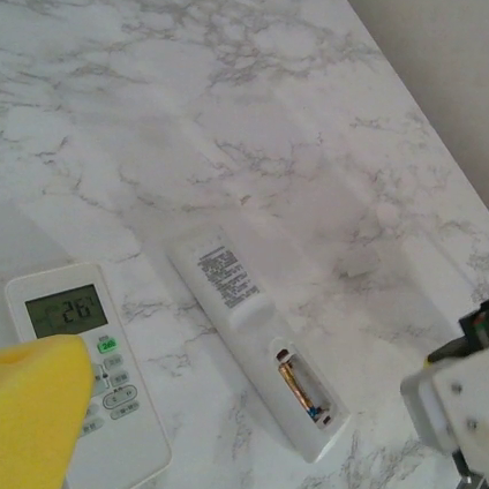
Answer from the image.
> To set a block down between the white remote control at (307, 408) and the display in the image, which side of the display should it go on, left or right?
Right
> If the photo were rotated 180 degrees, which side of the white remote control would the display be on, left or right?
Right
